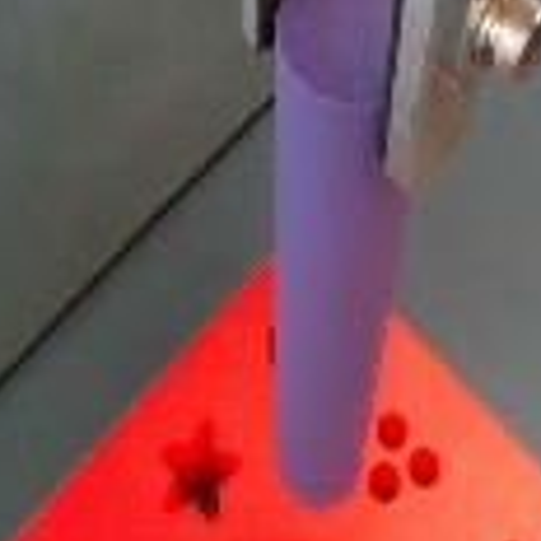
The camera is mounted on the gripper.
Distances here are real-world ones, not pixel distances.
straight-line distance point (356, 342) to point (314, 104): 7 centimeters.
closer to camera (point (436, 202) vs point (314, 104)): Point (314, 104).
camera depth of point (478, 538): 33 centimeters.
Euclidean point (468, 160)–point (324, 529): 23 centimeters.
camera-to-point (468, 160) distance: 48 centimeters.
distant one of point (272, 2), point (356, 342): Point (356, 342).
